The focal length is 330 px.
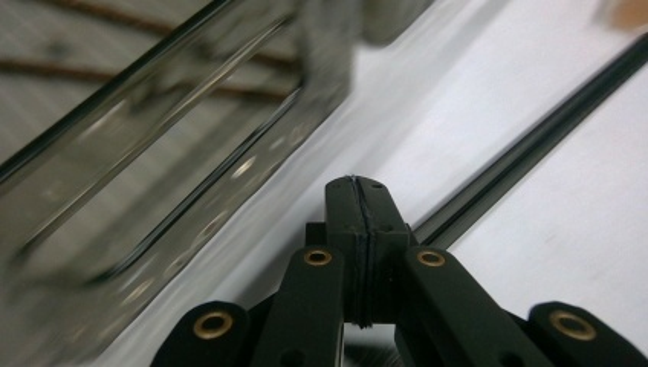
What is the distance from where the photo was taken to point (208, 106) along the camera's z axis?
0.148m

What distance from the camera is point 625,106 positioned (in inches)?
5.53

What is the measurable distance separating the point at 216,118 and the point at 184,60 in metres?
0.083

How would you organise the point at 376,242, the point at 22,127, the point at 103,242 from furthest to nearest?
the point at 22,127
the point at 103,242
the point at 376,242

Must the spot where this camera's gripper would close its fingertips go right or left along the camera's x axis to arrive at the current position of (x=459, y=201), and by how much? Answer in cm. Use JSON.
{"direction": "right", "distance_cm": 4.2}

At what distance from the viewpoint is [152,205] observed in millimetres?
131

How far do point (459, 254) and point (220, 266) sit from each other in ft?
0.284

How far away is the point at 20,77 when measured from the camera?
0.157m

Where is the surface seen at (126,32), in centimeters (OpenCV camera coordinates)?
(-9.9, -7.6, 16.5)

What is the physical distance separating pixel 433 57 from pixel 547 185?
7.4 centimetres

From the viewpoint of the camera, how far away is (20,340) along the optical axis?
10.7 cm

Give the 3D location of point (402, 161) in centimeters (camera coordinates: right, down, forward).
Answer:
(3.2, -0.9, 13.5)

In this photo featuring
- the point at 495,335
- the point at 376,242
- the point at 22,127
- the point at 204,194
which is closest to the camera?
the point at 495,335

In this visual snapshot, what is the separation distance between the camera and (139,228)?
5.04 inches

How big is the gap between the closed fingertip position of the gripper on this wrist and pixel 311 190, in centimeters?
2.4

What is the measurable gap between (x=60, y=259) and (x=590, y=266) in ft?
0.636

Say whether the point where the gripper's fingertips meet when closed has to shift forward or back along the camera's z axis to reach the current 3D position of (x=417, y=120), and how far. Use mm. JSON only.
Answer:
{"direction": "forward", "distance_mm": 28}

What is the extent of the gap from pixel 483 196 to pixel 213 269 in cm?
10.5

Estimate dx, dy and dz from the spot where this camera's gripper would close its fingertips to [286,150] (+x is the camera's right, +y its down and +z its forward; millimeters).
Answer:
(-24, -20, 16)

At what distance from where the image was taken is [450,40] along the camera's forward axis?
157 millimetres

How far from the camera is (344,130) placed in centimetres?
14.1

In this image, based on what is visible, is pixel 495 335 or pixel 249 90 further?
pixel 249 90

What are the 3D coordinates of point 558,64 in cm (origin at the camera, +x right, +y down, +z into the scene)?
(10.7, -5.4, 15.0)

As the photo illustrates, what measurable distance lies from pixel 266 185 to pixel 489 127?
0.096 meters

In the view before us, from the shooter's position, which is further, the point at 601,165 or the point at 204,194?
the point at 601,165

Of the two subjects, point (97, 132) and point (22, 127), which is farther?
point (22, 127)

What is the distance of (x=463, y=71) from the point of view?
15.0 centimetres
